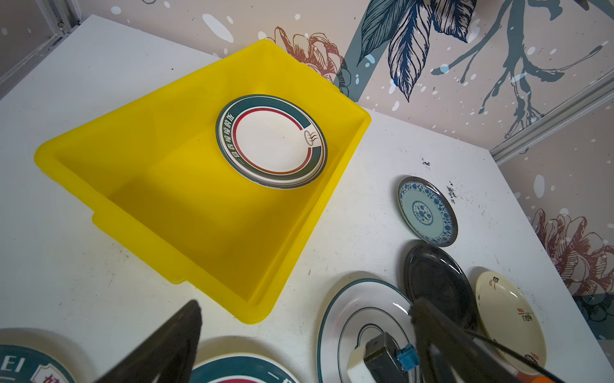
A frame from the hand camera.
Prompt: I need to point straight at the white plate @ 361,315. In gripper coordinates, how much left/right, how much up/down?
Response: right 8.0 cm, then down 20.5 cm

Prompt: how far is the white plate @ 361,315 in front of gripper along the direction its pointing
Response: about 13.6 cm

